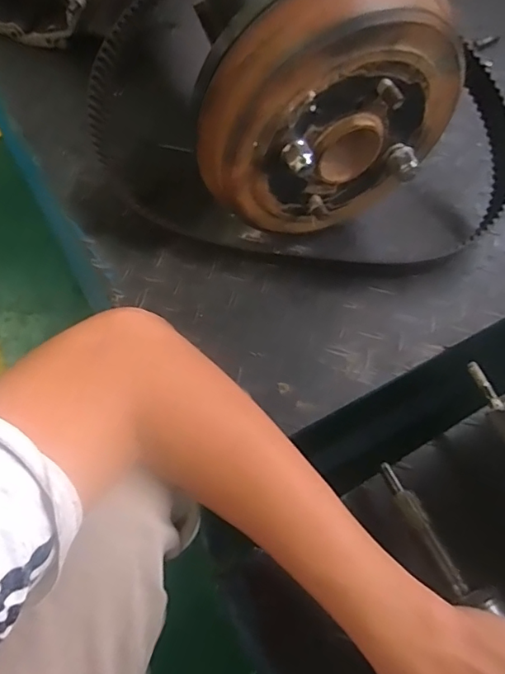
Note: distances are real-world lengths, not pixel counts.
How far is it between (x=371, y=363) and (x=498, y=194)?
0.752ft

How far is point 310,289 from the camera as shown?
0.514 meters

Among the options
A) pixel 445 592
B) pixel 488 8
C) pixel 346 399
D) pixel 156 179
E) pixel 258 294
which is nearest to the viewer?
pixel 445 592

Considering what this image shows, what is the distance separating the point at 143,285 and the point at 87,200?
0.431 feet

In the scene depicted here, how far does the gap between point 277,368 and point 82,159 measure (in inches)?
13.52

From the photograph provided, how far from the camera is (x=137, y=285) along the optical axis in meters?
0.500

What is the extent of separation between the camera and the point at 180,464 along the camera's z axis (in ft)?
0.975

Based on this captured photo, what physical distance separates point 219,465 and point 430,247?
0.344 m

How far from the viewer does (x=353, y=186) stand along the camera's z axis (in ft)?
1.594

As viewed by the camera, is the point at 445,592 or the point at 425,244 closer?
the point at 445,592

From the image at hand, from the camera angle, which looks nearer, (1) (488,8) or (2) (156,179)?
(2) (156,179)

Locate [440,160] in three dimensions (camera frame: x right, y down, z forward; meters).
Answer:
(0.220, -0.208, 0.620)

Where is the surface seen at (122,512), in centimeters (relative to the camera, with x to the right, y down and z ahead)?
(-7.5, 10.2, 28.7)

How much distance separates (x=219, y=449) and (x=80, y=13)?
61.7 centimetres

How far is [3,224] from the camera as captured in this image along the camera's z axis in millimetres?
1350

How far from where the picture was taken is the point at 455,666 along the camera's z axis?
293 millimetres

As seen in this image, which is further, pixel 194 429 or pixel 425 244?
pixel 425 244

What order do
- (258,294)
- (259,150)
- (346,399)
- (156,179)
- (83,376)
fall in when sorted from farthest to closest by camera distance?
(156,179) > (258,294) > (346,399) > (259,150) > (83,376)

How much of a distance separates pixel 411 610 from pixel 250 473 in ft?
0.394

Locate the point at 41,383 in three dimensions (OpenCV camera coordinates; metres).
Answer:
(-0.113, 0.025, 0.263)

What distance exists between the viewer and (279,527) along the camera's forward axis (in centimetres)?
30.6

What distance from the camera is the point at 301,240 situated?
54.9cm

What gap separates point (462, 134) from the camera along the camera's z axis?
0.641m
